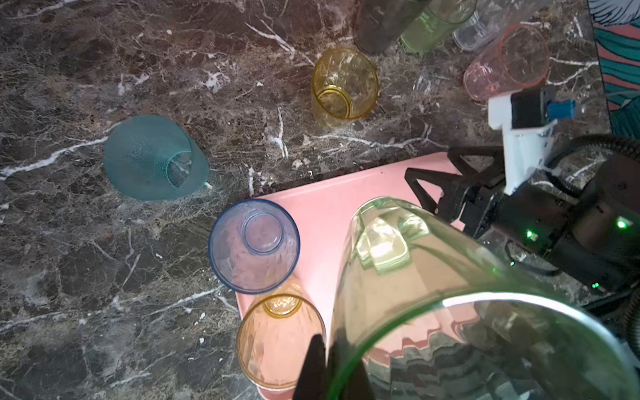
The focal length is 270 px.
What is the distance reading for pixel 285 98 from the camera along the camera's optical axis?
15.93 inches

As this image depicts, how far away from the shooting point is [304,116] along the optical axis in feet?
1.343

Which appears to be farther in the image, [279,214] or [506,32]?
[506,32]

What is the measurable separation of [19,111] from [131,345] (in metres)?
0.314

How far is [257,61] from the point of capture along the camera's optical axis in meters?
0.399

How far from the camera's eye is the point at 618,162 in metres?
0.180

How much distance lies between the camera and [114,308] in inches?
14.45

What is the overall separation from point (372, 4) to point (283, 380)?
1.336ft

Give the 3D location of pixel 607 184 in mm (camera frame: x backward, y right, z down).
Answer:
(-177, 198, -10)

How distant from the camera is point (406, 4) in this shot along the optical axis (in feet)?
0.966

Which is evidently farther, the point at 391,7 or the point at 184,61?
the point at 184,61

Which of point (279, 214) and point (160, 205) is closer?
point (279, 214)

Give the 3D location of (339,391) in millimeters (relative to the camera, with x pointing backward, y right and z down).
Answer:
(-71, 5, 46)

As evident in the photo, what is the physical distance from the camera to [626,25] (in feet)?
1.625

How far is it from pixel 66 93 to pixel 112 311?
0.272 m

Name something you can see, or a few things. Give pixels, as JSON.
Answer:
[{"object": "tall yellow-green glass", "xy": [433, 294]}]

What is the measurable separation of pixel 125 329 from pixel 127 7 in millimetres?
404

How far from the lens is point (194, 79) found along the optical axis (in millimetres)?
386
